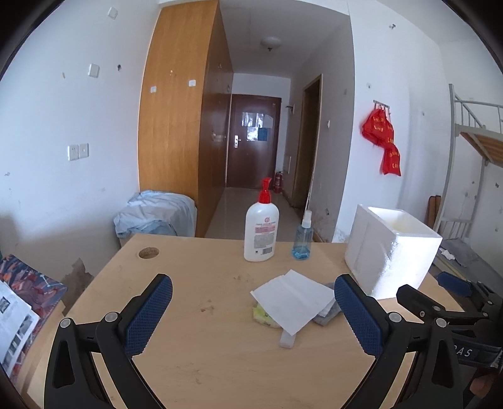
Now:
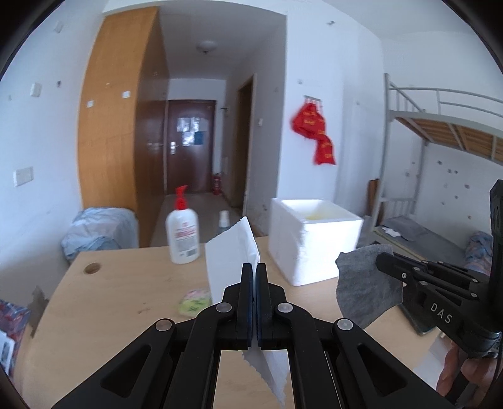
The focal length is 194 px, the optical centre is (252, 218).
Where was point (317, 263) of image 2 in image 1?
[397, 278]
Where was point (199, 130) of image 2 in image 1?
[263, 126]
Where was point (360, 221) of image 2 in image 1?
[440, 239]
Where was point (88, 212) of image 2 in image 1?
[145, 194]
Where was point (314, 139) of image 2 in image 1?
[382, 147]
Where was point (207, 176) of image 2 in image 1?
[270, 173]
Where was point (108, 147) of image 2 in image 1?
[172, 133]
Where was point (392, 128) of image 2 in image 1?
[457, 143]
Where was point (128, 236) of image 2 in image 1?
[186, 223]
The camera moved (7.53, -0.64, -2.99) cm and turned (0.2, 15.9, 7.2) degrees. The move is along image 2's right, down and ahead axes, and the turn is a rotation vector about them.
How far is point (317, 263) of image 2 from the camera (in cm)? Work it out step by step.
Same point in image 1: (397, 278)
Lens distortion: too large to triangulate
Depth ≈ 41.1 cm
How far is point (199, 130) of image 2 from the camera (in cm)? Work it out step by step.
Same point in image 1: (263, 126)
Lens distortion: too large to triangulate
Depth ≈ 361.8 cm
